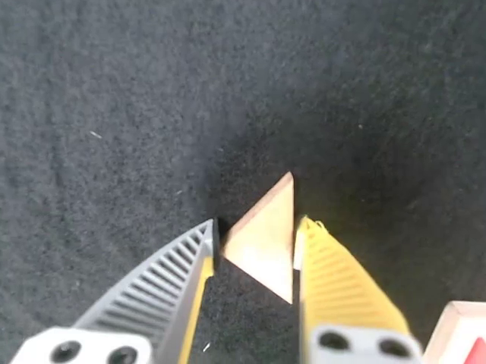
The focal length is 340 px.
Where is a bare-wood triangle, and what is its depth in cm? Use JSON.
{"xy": [266, 243], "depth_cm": 11.9}
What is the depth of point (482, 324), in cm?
12.8
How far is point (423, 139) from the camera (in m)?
0.110
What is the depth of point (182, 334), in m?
0.087
